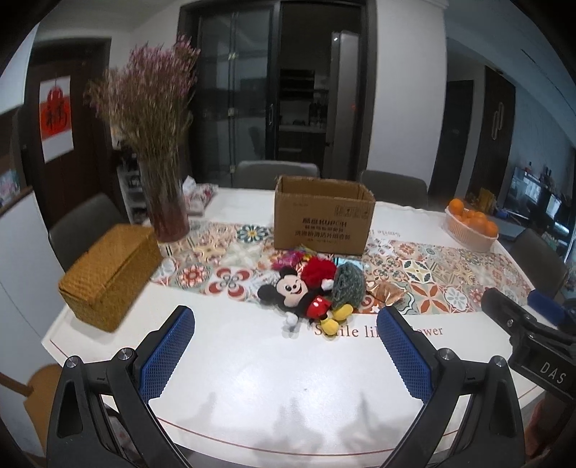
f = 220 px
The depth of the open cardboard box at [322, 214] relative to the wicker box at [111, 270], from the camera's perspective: farther.
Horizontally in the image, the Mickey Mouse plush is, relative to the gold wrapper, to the left.
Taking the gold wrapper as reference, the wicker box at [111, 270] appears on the left side in the photo.
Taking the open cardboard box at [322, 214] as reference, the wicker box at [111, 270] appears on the left side in the photo.
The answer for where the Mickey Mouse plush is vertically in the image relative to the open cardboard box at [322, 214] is down.
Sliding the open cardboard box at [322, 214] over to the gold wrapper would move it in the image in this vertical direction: down.
